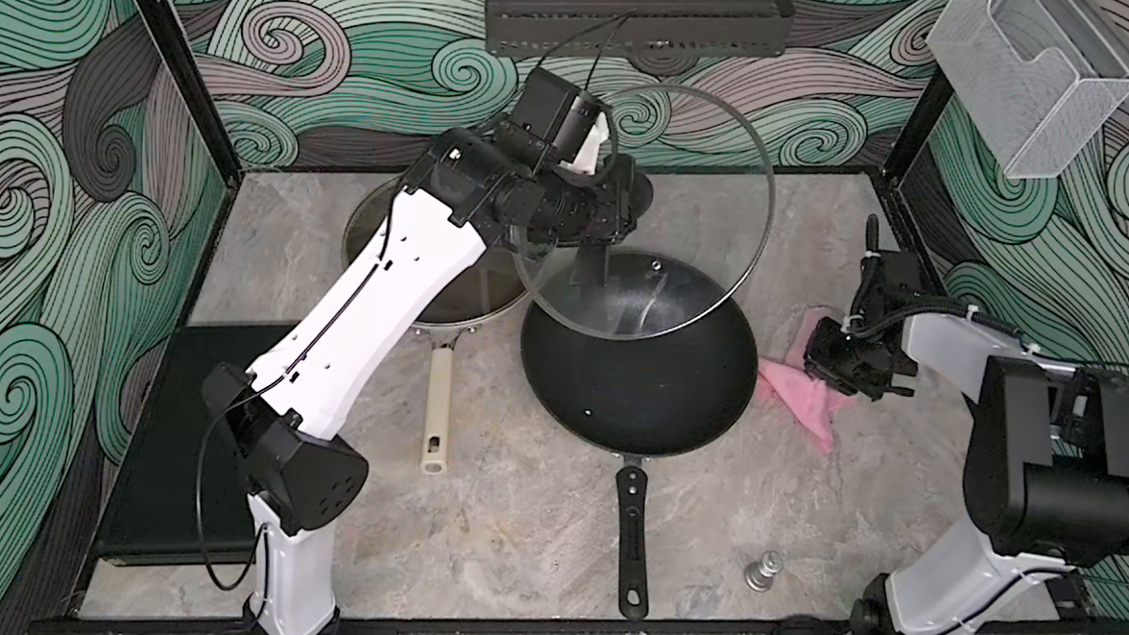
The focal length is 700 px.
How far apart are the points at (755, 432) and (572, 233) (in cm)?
47.2
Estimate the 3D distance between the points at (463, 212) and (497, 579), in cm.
52.7
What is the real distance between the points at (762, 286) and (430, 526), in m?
0.601
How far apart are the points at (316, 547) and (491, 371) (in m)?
0.435
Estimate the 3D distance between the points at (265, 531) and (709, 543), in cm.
53.5
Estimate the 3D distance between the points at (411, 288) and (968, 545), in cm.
47.4
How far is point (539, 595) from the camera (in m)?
0.800
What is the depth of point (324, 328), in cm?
47.2
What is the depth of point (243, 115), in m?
1.193
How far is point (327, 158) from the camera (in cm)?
127.3
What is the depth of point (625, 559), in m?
0.733
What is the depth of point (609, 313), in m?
0.920
